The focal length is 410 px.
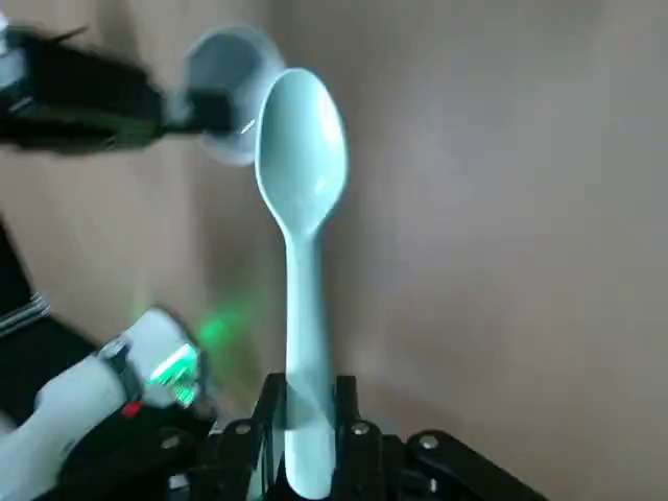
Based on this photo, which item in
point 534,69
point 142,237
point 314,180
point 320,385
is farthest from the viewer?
point 142,237

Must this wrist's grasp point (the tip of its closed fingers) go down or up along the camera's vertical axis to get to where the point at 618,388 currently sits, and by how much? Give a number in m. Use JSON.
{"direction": "down", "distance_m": 0.078}

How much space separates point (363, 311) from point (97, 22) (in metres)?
0.528

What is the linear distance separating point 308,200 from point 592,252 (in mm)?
298

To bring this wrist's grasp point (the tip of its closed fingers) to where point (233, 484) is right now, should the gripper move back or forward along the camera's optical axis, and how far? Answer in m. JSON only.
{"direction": "back", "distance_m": 0.076}

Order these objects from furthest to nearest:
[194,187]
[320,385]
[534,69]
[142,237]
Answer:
1. [142,237]
2. [194,187]
3. [534,69]
4. [320,385]

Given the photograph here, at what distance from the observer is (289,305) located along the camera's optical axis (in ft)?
0.532

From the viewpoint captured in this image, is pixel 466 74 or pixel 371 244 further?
pixel 371 244

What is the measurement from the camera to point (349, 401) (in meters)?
0.126

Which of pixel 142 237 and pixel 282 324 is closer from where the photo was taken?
pixel 282 324

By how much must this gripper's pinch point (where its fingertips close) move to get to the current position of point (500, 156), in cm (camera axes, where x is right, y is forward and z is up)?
(15.5, 20.2, 14.0)

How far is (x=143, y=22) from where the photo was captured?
1.657ft

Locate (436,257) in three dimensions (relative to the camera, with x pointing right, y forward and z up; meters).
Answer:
(0.108, 0.432, -0.005)

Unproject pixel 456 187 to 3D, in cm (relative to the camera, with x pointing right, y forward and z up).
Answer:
(11.7, 39.0, 6.3)

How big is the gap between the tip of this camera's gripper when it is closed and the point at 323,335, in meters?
0.023

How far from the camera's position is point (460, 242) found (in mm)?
411

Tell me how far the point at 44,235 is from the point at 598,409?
1.056m

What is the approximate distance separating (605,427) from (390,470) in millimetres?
434

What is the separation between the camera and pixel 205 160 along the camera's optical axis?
0.544m

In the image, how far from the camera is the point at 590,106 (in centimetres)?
31.0

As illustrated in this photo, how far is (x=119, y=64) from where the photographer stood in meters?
0.261

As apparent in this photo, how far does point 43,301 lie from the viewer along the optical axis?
42.11 inches

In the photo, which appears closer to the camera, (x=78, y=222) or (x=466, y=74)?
(x=466, y=74)

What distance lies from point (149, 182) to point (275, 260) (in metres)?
0.254

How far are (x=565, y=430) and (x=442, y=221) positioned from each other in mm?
269

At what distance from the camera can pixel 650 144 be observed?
0.988ft

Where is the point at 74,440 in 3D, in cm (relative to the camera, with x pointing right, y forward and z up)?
(-36.8, 56.6, -26.7)
